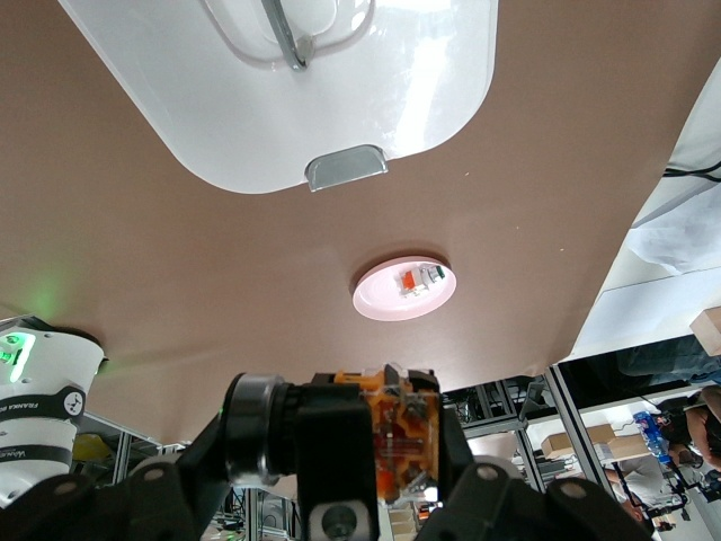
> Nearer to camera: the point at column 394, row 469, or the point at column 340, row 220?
the point at column 394, row 469
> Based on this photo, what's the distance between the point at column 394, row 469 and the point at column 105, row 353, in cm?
roughly 83.0 centimeters
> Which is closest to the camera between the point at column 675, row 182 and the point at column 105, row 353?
the point at column 675, row 182
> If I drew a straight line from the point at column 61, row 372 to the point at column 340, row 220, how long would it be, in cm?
roughly 51.9 centimeters
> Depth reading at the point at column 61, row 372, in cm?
roughly 69.7 centimeters
